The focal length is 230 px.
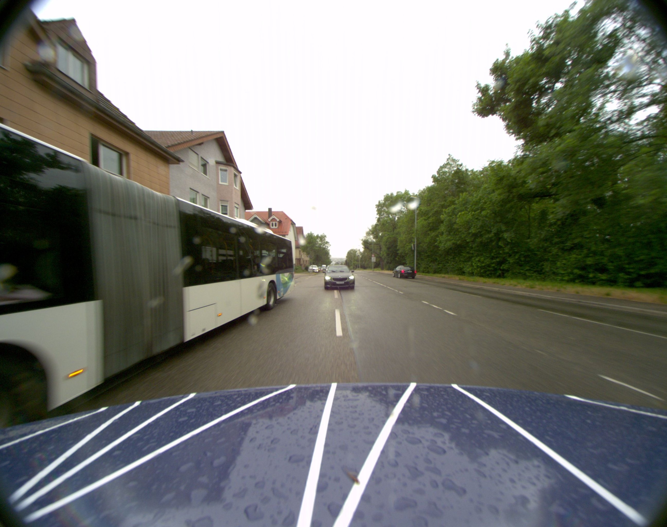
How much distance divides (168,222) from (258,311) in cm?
379

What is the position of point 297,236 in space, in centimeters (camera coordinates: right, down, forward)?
(-871, -686, 5410)

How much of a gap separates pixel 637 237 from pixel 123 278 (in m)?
18.6

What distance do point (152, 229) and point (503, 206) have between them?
23842mm

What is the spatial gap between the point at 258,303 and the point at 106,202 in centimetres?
466

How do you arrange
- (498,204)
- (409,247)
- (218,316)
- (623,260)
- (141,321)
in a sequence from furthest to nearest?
(409,247)
(498,204)
(623,260)
(218,316)
(141,321)

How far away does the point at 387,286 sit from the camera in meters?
17.3

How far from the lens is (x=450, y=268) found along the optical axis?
91.0ft

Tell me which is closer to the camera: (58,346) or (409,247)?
(58,346)

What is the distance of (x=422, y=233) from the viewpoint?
3045cm

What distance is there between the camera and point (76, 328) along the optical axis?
2358mm

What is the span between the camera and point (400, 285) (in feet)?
59.2

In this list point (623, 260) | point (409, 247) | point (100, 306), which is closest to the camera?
point (100, 306)

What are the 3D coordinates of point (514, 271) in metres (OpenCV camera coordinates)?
(14.23, 0.40, 18.60)

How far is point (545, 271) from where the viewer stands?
15930mm

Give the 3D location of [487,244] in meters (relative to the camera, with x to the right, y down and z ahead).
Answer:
(13.28, -1.92, 20.36)

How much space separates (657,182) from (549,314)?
19.7 ft

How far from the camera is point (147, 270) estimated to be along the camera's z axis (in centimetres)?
333

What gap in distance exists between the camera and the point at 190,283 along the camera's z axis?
4.04 m

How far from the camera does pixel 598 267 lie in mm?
12925

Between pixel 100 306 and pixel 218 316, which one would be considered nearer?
pixel 100 306

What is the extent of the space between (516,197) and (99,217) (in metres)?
19.6

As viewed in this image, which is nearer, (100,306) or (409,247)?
(100,306)
